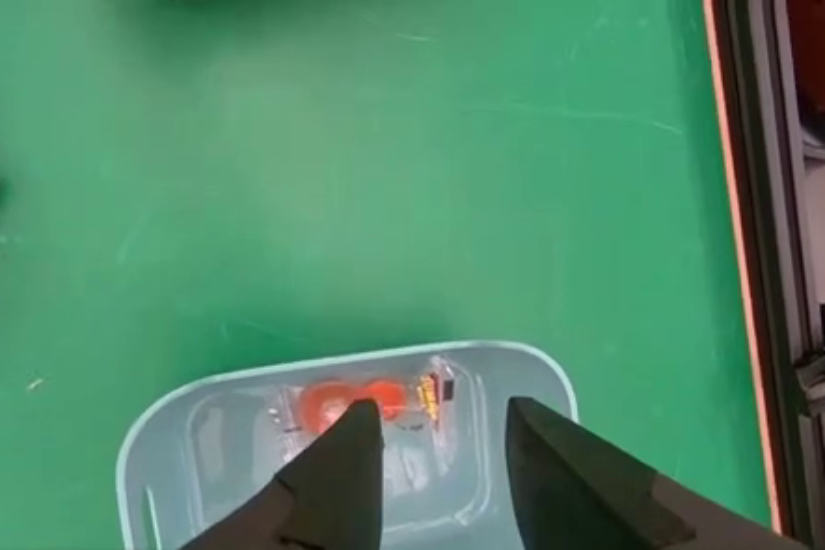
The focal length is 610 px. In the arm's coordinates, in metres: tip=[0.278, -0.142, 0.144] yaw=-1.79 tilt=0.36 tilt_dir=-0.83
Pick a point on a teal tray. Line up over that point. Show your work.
Teal tray: at (161, 465)
Where the gripper would land: (343, 364)
Error right in the image ≈ -0.064 m
Error up in the image ≈ -0.035 m
Image right, in the arm's axes = (cos(yaw), sin(yaw)) = (cos(-1.79), sin(-1.79)) = (-0.217, -0.976)
Image up, in the arm's axes = (-sin(yaw), cos(yaw)) = (0.976, -0.217)
Move = error right × image right + error up × image up = -0.064 × (-0.217, -0.976) + (-0.035) × (0.976, -0.217) = (-0.020, 0.070) m
Goal = tip + move = (0.278, -0.142) + (-0.020, 0.070) = (0.258, -0.072) m
Length of the move = √((-0.020)² + 0.070²) = 0.073 m
Lined up already (within 0.02 m)? 0.073 ≥ 0.02, so no
